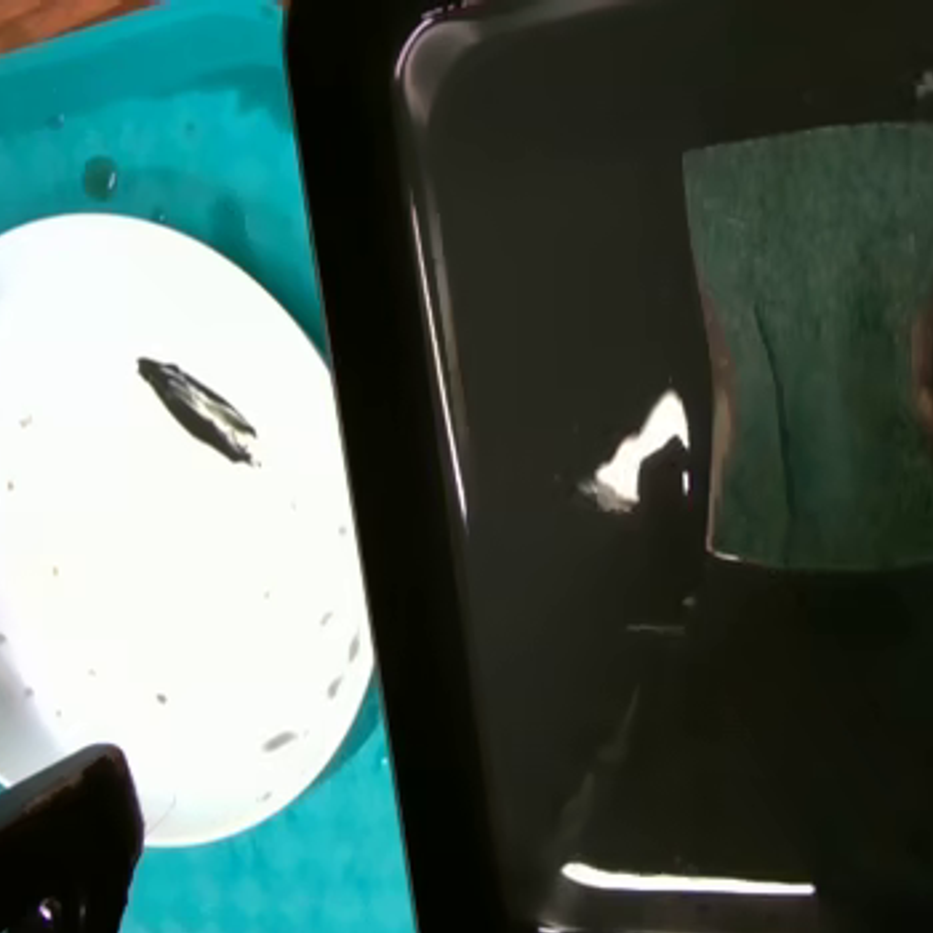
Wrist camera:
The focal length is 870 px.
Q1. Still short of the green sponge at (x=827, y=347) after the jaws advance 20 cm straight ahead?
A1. No

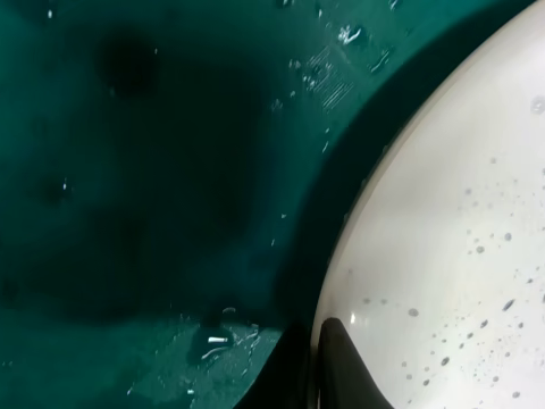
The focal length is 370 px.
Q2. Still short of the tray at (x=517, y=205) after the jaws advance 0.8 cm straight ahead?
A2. Yes

